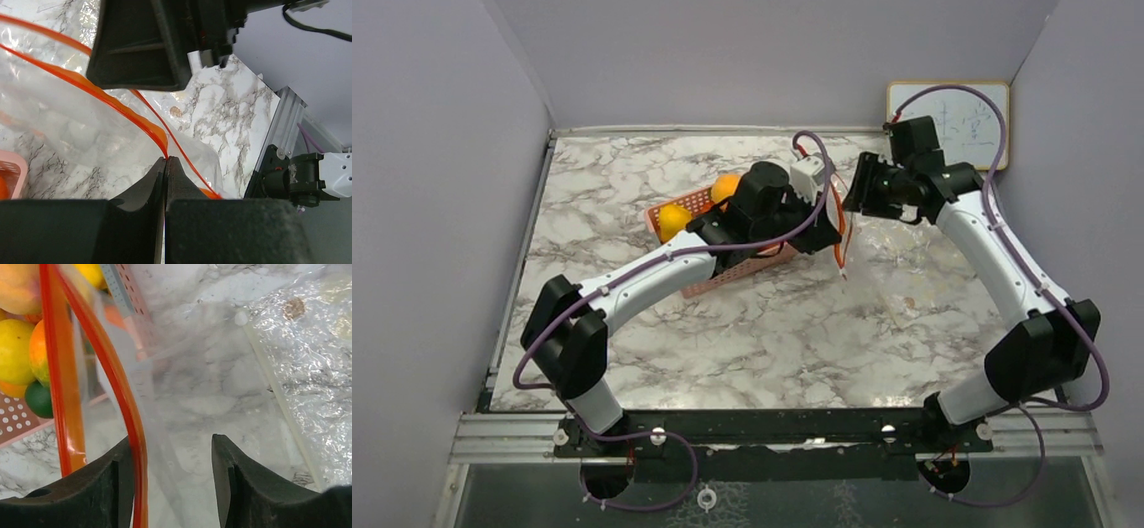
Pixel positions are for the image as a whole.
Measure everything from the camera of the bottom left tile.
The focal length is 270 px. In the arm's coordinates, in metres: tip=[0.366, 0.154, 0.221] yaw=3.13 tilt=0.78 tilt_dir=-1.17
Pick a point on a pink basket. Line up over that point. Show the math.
Pink basket: pixel (5, 421)
Where the gripper would land: (241, 392)
Error right in the picture ≈ -0.348 m
Error up in the picture ≈ -0.054 m
Picture right, in the arm's axes = (cos(yaw), sin(yaw)) = (cos(3.13), sin(3.13)) = (-1.000, 0.012)
Picture up, in the arm's axes = (-sin(yaw), cos(yaw)) = (-0.012, -1.000)
Move = error right × picture right + error up × picture up = -0.348 × (-1.000, 0.012) + (-0.054) × (-0.012, -1.000) = (0.349, 0.050) m
Goal = tip + move = (0.366, 0.154) + (0.349, 0.050) = (0.715, 0.204) m
Length of the move = √(0.349² + 0.050²) = 0.353 m
Already lined up (within 0.02 m)? 0.353 ≥ 0.02, so no
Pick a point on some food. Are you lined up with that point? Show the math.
Food: pixel (5, 341)
Where the gripper would land: (241, 392)
Error right in the picture ≈ -0.247 m
Error up in the picture ≈ 0.061 m
Picture right, in the arm's axes = (cos(yaw), sin(yaw)) = (cos(3.13), sin(3.13)) = (-1.000, 0.012)
Picture up, in the arm's axes = (-sin(yaw), cos(yaw)) = (-0.012, -1.000)
Move = error right × picture right + error up × picture up = -0.247 × (-1.000, 0.012) + 0.061 × (-0.012, -1.000) = (0.246, -0.064) m
Goal = tip + move = (0.366, 0.154) + (0.246, -0.064) = (0.612, 0.090) m
Length of the move = √(0.246² + (-0.064)²) = 0.254 m
Lined up (within 0.02 m)? 0.254 ≥ 0.02, so no
